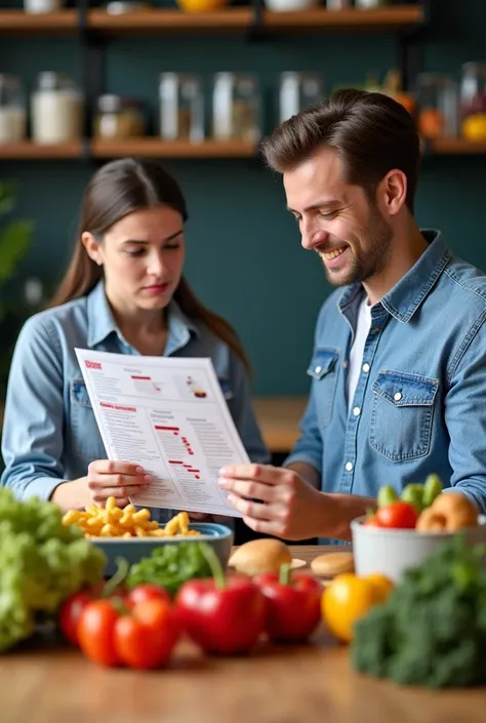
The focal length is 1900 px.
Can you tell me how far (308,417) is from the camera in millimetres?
4402

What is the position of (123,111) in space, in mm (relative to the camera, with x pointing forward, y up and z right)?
(6631, 872, -416)

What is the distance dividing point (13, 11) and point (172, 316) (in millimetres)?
2425

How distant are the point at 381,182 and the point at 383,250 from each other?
0.14m

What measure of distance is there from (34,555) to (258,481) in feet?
2.47

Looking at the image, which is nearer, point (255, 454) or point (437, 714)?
point (437, 714)

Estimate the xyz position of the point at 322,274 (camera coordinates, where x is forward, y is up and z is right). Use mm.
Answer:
(7157, 328, 299)

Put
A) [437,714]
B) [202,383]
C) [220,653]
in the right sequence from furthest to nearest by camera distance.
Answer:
[202,383]
[220,653]
[437,714]

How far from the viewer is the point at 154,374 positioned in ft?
9.91

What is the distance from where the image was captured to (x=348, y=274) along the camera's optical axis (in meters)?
3.83

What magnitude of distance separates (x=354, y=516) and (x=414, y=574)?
110 centimetres

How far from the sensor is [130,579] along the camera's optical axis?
2.44 meters

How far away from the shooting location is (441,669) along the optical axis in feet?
6.49

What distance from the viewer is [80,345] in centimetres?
440

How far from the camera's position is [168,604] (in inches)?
85.1

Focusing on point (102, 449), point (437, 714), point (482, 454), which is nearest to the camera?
point (437, 714)

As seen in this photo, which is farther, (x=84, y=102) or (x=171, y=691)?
(x=84, y=102)

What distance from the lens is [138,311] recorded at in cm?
458

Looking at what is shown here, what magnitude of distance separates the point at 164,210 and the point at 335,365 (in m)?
0.54

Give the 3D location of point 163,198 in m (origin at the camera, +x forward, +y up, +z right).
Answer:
(4.36, 0.37, -0.18)

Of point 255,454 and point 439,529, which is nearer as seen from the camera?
point 439,529

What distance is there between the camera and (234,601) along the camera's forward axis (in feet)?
7.01

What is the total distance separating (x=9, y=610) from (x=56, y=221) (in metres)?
5.07
